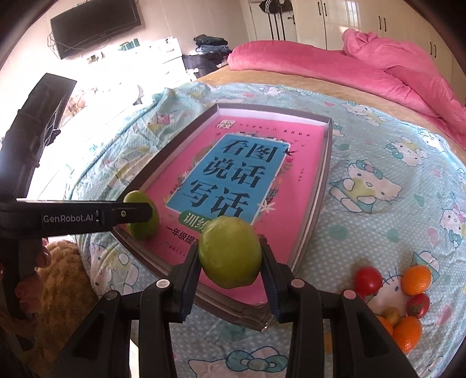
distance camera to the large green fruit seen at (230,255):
9.9 cm
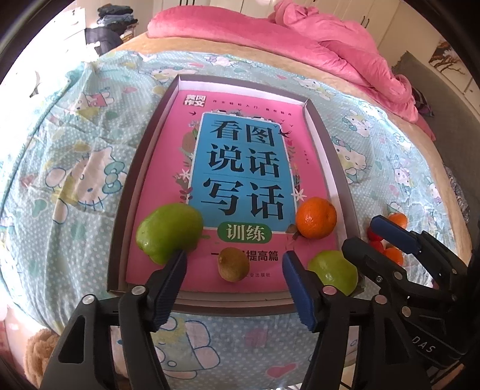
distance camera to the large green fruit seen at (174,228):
12.4 cm
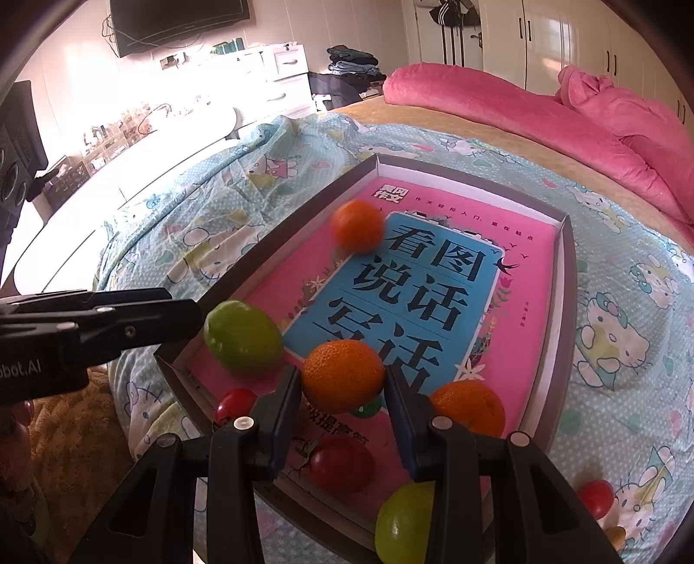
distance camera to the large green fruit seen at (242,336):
14.3 cm
